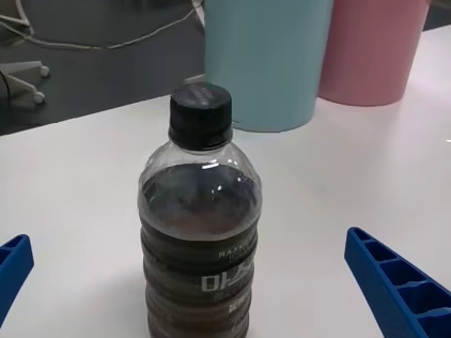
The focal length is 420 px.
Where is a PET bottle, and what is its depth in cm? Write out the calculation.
Location: (200, 230)
Edges: (141, 225), (257, 225)
Apparent span = 257 - 141 = 116 px
Physical span ≈ 6.1 cm
Depth = focal length * physical span / apparent span = 420 * 6.1 / 116 = 22.1 cm
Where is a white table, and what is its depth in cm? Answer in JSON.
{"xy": [67, 187], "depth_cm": 43.1}
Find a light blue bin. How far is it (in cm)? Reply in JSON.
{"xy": [267, 21], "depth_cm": 44.9}
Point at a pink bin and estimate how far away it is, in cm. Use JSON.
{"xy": [385, 12], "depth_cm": 51.2}
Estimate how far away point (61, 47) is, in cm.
330.8
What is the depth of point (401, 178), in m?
0.43
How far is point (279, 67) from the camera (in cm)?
47.8
